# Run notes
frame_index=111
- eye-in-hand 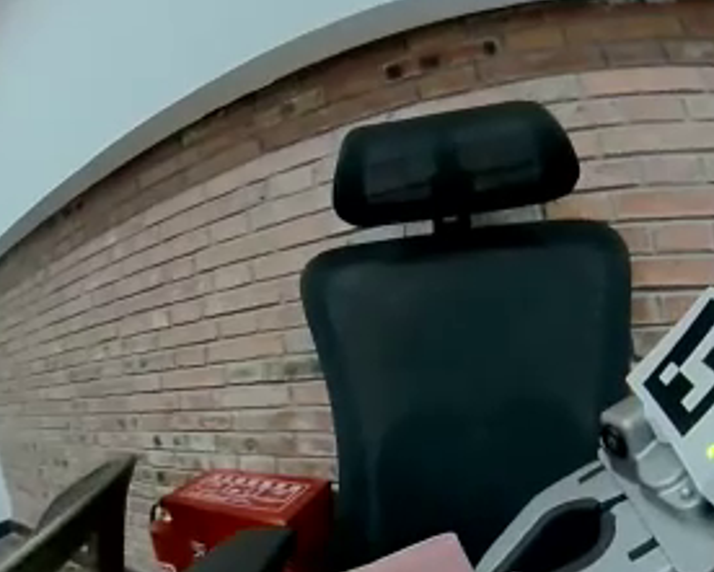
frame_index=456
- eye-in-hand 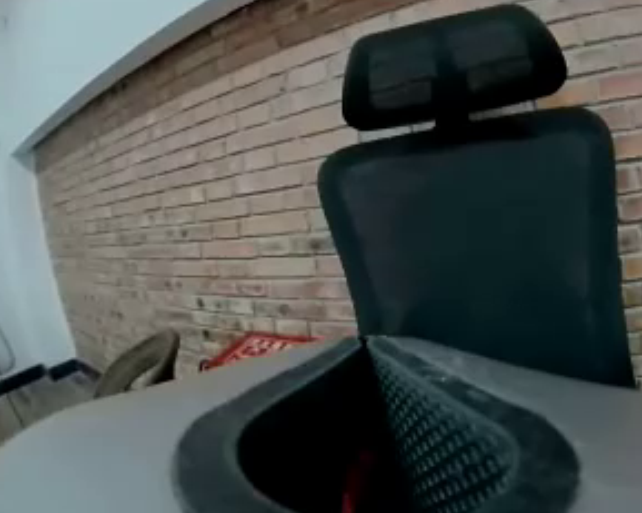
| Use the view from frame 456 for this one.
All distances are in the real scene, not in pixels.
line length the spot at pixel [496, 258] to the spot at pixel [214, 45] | 1.027 m |
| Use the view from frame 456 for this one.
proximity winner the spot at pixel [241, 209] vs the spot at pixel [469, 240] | the spot at pixel [469, 240] |
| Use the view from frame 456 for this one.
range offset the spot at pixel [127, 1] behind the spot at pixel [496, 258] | 0.420 m |
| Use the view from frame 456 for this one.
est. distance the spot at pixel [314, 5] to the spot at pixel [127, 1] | 0.800 m |
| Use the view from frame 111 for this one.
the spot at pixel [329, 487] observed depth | 0.762 m |
